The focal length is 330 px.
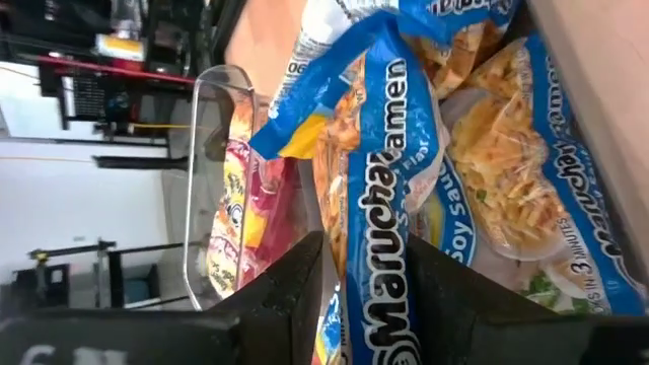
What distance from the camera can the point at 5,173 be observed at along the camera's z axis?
3.358 m

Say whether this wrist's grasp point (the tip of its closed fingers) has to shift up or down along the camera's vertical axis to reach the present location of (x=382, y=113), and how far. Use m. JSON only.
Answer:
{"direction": "up", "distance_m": 0.043}

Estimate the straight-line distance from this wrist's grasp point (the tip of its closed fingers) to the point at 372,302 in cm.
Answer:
3.1

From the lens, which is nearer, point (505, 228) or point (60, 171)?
point (505, 228)

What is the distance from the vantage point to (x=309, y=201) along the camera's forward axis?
28.2 cm

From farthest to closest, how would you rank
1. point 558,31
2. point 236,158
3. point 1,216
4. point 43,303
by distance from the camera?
point 1,216, point 43,303, point 236,158, point 558,31

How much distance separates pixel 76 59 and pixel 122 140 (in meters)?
2.543

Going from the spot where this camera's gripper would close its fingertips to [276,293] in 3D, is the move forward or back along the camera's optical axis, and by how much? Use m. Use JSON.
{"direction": "back", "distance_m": 0.045}

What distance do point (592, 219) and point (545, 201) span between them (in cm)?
1.8

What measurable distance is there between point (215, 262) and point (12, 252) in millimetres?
4320

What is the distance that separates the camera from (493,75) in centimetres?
15.6

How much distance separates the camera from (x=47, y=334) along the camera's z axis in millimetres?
35

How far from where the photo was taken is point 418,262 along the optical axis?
3.28 inches

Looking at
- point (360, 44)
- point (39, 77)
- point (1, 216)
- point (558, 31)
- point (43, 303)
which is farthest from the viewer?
point (1, 216)

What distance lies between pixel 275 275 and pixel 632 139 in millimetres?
164

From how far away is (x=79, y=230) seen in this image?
3665mm

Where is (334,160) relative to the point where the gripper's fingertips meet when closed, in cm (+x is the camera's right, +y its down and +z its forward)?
(-0.8, -2.8, 0.4)

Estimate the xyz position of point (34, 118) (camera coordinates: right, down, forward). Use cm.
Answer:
(-301.3, -69.5, 334.4)

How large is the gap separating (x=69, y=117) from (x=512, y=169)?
2516 millimetres

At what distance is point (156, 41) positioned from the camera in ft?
6.184

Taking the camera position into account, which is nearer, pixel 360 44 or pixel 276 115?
pixel 360 44

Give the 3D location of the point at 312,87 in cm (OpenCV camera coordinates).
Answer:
(-0.7, -4.5, 15.2)

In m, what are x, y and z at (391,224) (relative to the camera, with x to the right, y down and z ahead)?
(0.017, 0.010, 0.087)

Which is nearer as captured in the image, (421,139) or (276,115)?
(421,139)

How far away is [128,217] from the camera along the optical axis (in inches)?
157.88

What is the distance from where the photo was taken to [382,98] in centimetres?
11.1

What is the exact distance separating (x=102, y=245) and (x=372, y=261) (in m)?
3.213
